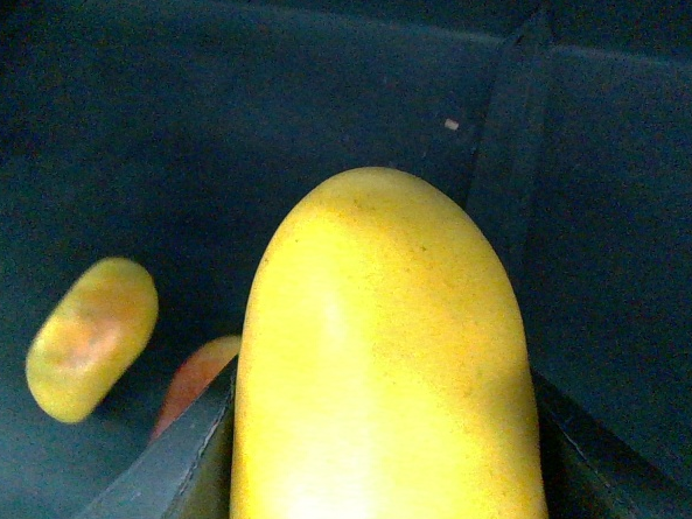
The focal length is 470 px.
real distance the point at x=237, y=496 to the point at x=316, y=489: 1.7cm.
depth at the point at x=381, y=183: 8.1cm.
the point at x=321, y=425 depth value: 6.5cm.
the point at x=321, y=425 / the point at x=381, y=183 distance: 4.1cm.
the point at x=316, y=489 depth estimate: 6.2cm.
